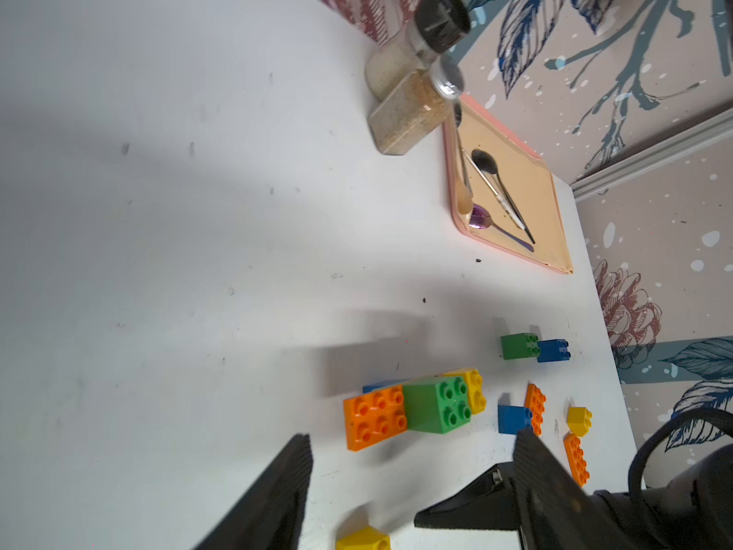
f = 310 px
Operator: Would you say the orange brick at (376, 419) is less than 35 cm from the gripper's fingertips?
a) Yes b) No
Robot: a) Yes
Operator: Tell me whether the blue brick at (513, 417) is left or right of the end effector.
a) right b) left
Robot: a) right
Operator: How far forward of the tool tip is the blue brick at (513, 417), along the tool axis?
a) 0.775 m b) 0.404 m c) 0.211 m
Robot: c) 0.211 m
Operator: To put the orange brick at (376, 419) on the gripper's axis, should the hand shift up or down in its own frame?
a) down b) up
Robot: a) down
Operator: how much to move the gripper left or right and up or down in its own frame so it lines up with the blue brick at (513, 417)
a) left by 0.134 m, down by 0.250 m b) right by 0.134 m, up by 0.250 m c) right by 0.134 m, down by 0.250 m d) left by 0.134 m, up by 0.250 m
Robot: c) right by 0.134 m, down by 0.250 m
